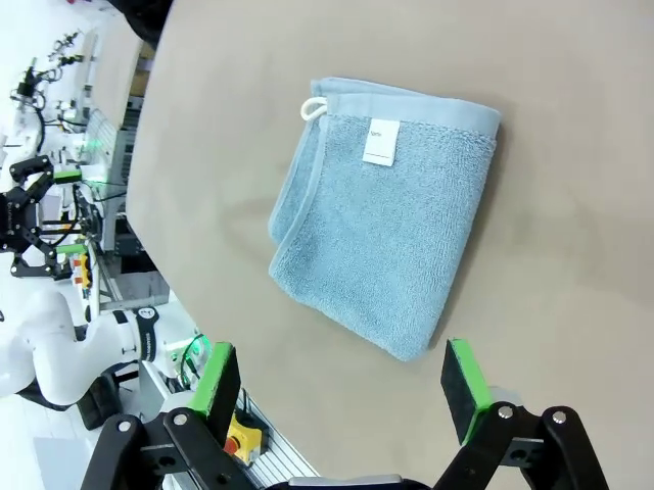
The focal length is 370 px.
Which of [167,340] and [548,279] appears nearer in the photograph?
[548,279]

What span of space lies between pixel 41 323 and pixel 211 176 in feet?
1.65

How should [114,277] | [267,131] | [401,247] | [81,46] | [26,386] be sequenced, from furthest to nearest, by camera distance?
[81,46], [114,277], [26,386], [267,131], [401,247]

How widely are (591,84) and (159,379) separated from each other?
1096 millimetres

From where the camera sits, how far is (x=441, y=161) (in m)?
0.22

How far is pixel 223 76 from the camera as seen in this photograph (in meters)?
0.46

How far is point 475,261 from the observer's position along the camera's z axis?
241 millimetres

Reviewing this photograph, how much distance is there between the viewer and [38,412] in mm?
2075

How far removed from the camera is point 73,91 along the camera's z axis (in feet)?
9.22

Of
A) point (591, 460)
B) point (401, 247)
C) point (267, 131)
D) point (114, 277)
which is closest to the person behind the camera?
point (591, 460)

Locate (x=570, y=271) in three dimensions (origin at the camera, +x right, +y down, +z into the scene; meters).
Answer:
(0.149, 0.013, 0.195)

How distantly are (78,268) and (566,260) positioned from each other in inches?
84.53

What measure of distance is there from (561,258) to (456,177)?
8.5 centimetres

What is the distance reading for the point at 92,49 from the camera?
96.36 inches

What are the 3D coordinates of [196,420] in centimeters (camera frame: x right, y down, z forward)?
(-3.6, 4.6, 8.9)

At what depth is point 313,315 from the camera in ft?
1.16

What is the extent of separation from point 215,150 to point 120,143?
1308 millimetres

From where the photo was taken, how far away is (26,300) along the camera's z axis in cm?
60.4

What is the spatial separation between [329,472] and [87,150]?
2.28m

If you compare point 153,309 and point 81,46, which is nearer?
point 153,309

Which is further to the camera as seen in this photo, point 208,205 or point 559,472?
point 208,205

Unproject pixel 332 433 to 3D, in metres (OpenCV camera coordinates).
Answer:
(0.003, 0.184, 0.342)

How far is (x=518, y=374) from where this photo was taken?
8.63 inches
